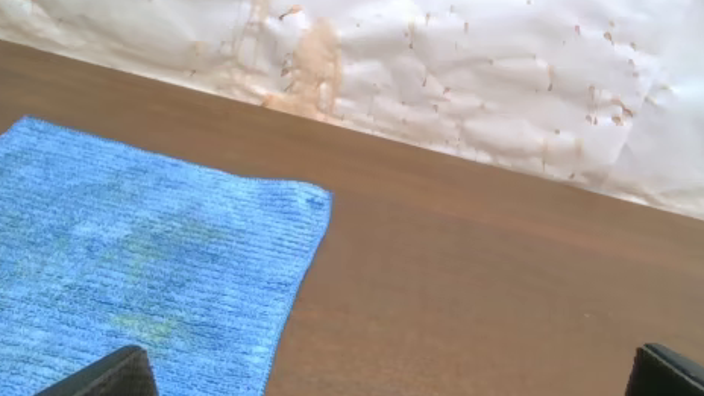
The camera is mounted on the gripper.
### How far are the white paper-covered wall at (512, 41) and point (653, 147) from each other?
22.3 cm.

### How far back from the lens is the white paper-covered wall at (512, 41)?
55.2 cm.

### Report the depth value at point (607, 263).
47.5 cm.

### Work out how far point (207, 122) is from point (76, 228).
22.4 cm.

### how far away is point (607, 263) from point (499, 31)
27.9 cm.

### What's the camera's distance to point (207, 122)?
55.4 cm.

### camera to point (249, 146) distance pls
52.5 cm.

